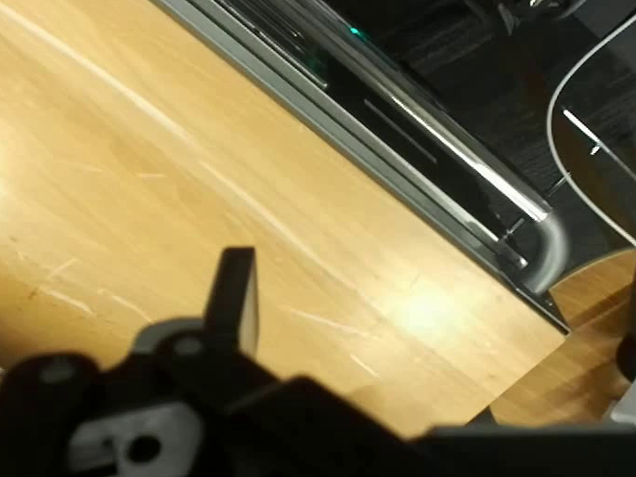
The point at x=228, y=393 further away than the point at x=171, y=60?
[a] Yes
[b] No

b

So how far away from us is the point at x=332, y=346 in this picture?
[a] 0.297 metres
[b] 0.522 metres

b

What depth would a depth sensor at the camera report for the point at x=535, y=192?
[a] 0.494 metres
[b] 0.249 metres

a

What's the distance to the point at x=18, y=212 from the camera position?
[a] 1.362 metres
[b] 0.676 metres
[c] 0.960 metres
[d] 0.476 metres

d

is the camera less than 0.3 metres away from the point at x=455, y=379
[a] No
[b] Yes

a

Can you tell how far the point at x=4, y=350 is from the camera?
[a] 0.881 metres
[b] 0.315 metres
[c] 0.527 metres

c

